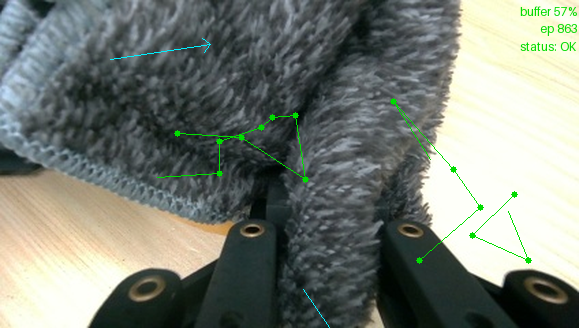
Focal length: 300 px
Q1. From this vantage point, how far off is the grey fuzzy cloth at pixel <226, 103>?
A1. It's roughly 8.2cm from the lens.

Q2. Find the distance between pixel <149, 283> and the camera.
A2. It's roughly 6.0cm from the lens.

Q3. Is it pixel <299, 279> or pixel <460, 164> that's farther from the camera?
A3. Looks like pixel <460, 164>.

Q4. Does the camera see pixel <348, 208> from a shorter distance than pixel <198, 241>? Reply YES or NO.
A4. YES

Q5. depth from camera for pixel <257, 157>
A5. Maybe 8.7cm.

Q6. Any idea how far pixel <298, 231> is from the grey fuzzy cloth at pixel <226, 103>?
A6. My estimate is 4.0cm.

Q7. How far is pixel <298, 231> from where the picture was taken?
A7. Depth: 7.5cm.

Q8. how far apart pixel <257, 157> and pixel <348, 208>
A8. It's about 3.1cm.

